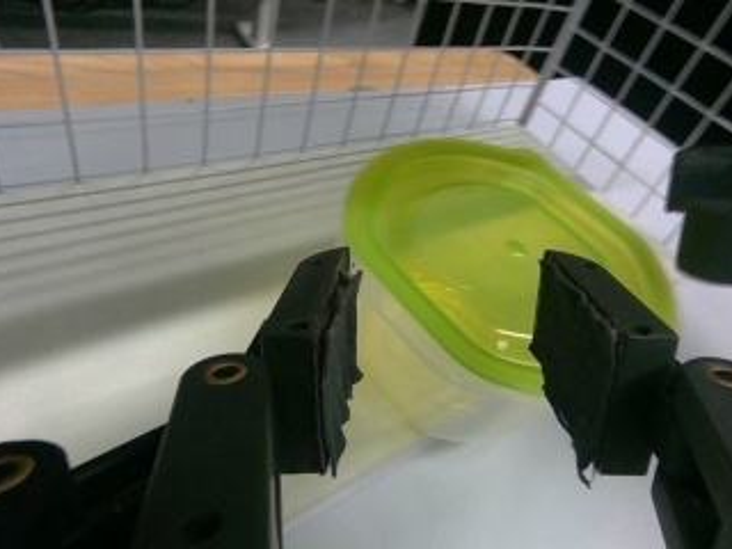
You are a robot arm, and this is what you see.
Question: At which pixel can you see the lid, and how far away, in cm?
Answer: x=499, y=259, 15 centimeters

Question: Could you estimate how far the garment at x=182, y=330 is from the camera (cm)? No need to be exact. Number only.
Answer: Not in the image

